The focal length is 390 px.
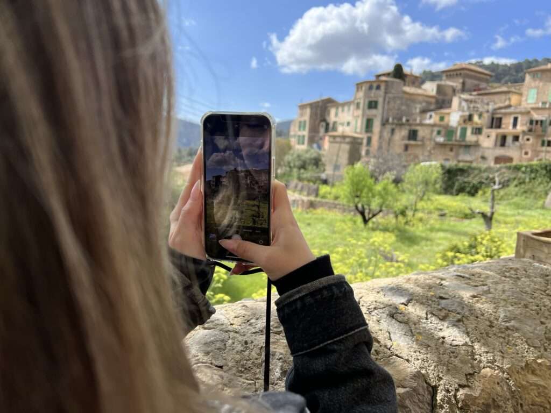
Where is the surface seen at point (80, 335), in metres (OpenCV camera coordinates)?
(-0.19, 0.13, 0.38)

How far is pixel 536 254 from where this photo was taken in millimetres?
2104

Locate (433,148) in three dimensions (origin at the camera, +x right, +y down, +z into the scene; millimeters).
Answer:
(10850, -3961, 26516)

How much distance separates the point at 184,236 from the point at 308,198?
1791 centimetres

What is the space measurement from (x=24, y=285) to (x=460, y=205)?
17.3 meters

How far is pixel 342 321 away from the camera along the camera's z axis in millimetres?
669

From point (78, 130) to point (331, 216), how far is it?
52.2 ft

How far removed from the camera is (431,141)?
26719 millimetres

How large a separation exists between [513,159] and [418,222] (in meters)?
14.6

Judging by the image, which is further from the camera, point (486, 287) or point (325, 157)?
point (325, 157)

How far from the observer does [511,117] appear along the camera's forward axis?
25.1m

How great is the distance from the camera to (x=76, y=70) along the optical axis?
0.36m

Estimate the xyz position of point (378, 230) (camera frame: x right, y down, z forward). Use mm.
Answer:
(3584, 833, 13469)

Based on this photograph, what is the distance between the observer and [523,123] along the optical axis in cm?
2453

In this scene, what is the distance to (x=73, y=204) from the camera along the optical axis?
0.37 m

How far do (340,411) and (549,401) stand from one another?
102cm

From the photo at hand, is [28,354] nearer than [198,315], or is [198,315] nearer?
[28,354]

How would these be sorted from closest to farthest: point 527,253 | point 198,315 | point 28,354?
point 28,354 < point 198,315 < point 527,253

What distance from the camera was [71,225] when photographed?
368 millimetres

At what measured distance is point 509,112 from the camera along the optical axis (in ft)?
82.3

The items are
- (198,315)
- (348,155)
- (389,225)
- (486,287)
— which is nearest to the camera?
(198,315)

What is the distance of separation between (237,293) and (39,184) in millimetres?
5718

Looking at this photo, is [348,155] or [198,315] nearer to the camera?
[198,315]
